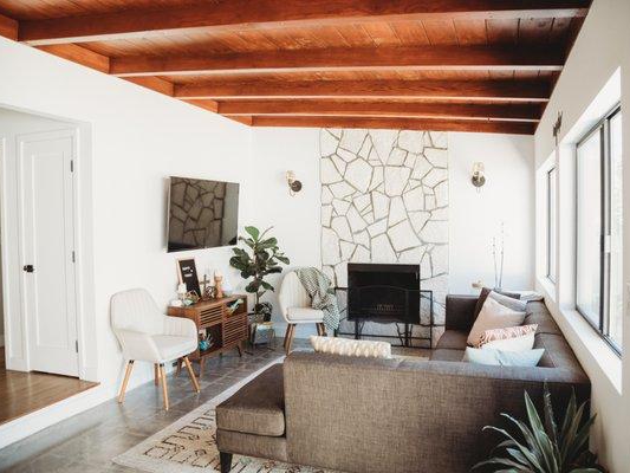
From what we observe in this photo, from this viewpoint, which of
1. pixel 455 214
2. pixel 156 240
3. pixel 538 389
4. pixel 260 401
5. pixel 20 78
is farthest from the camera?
pixel 455 214

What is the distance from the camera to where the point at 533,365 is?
8.69ft

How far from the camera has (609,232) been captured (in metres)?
2.69

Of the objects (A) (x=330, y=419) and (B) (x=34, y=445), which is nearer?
(A) (x=330, y=419)

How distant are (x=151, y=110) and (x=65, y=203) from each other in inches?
47.7

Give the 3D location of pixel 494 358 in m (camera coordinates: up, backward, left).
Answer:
(-0.68, -2.67, -1.00)

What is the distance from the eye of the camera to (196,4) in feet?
9.67

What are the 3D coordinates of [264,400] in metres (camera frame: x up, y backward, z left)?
(-0.96, -2.85, 0.30)

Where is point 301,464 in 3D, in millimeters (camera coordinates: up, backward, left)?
(-1265, -2704, 72)

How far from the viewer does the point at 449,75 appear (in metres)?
4.05

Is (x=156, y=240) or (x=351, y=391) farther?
(x=156, y=240)

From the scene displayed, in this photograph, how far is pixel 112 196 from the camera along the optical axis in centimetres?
424

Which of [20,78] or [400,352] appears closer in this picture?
[20,78]

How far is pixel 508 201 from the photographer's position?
18.5 feet

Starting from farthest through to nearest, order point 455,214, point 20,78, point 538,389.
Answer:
point 455,214
point 20,78
point 538,389

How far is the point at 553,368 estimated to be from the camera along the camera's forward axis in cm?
241

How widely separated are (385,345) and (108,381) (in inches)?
105

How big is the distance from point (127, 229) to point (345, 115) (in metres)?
2.53

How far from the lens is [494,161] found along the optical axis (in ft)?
18.6

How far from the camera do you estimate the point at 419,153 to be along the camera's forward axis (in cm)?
587

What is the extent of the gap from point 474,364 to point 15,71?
3529 mm

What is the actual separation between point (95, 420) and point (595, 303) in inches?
144

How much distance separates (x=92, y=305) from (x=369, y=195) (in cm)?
338
